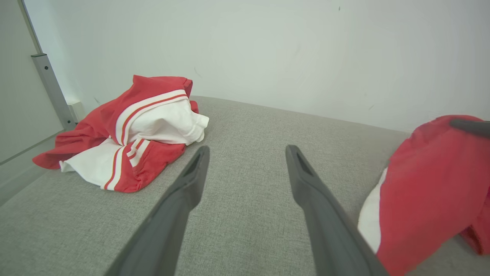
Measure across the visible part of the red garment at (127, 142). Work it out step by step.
True size ~ 12.3 cm
Edge pixels: (100, 106), (155, 177)
Size in the image = sqrt((155 - 100)**2 + (177 - 106)**2) = 90 px
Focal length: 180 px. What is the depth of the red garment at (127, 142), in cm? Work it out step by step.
Depth = focal length * true size / size in the image = 180 * 12.3 / 90 = 24.6 cm
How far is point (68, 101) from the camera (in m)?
0.756
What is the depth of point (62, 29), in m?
0.641
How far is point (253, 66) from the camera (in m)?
0.584
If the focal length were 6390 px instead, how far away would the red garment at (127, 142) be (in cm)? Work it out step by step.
Depth = focal length * true size / size in the image = 6390 * 12.3 / 90 = 873.3 cm
